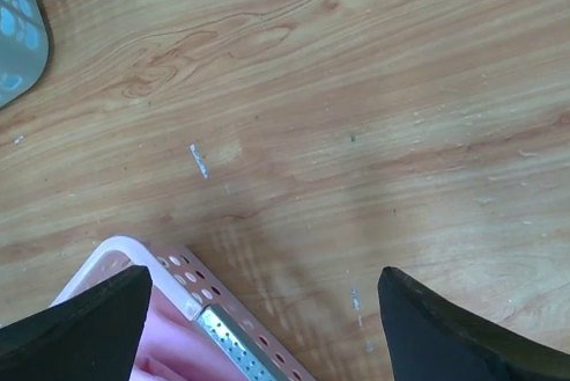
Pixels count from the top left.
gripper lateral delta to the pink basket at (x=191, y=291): Left: 0.042 metres
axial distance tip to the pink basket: 0.045 metres
